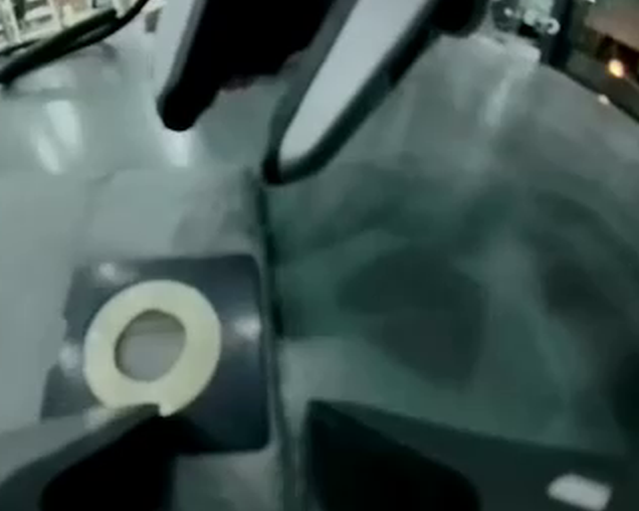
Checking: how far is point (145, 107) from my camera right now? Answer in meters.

0.318 meters

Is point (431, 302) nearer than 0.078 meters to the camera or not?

Nope

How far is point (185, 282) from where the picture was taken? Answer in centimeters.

11.3 centimeters

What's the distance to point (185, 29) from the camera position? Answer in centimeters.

9.1 centimeters

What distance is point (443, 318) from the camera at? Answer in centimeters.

16.8 centimeters

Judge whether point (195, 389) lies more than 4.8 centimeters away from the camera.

Yep

